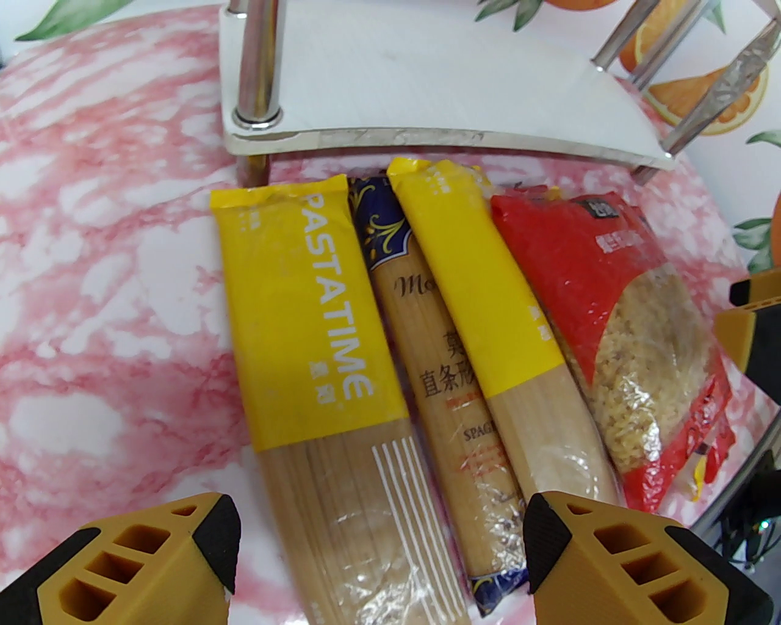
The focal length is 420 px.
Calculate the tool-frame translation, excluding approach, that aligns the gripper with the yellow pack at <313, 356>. 2.3 centimetres left and 3.1 centimetres down
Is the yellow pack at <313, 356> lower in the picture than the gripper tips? No
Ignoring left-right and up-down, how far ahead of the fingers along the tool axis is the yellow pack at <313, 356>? About 11.6 centimetres
